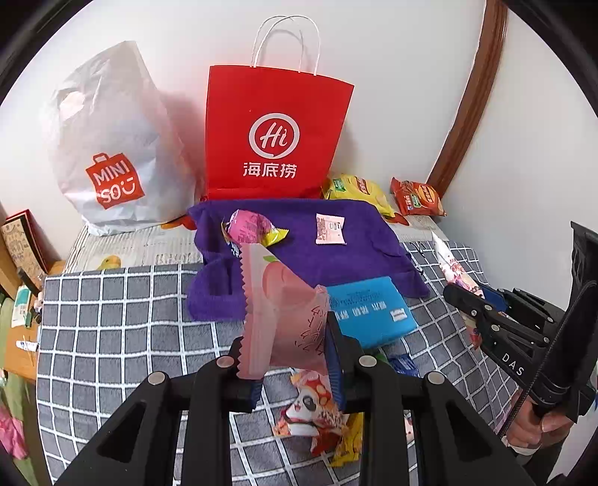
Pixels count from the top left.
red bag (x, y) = 274,134
